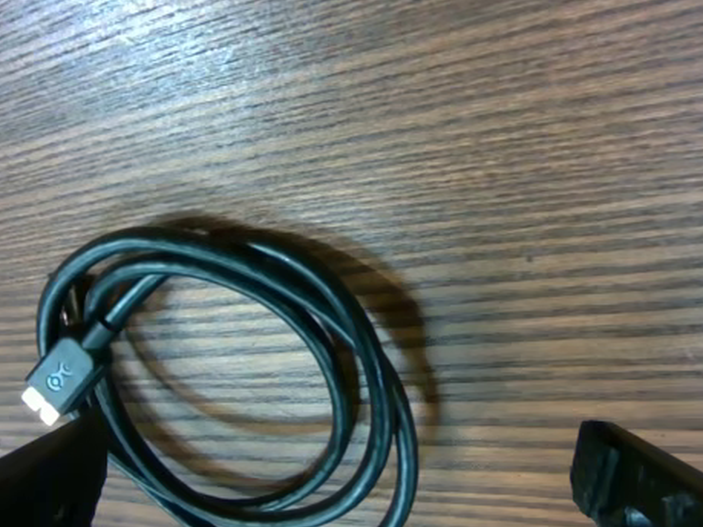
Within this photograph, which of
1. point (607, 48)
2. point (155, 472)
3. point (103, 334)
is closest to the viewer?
point (607, 48)

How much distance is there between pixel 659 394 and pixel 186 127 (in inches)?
4.88

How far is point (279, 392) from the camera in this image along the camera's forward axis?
14.5 centimetres

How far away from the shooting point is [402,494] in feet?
0.420

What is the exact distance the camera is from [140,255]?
12.3 centimetres

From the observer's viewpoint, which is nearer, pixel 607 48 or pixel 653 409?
pixel 607 48

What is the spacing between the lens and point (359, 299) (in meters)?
0.122

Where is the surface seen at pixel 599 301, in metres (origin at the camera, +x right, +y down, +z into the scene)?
(0.053, 0.008, 0.106)

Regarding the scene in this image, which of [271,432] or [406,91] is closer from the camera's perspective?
[406,91]

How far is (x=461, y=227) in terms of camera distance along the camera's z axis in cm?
10.7

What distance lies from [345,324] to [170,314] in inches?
2.27

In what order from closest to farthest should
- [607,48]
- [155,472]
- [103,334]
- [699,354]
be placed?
[607,48] < [699,354] < [103,334] < [155,472]

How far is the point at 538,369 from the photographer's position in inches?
4.65

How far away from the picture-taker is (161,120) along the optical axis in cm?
11.4

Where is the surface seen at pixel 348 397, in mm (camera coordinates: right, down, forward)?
(-1, 36, 133)

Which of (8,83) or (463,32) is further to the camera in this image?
(8,83)

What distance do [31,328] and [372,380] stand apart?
4.76 inches

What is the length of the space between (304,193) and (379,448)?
2.49 inches

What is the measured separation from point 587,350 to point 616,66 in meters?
0.060

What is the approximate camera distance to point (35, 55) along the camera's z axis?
0.376ft

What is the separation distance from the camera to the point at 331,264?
120 mm

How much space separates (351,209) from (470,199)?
0.026m

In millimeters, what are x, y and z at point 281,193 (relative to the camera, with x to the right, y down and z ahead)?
(-16, -16, 114)
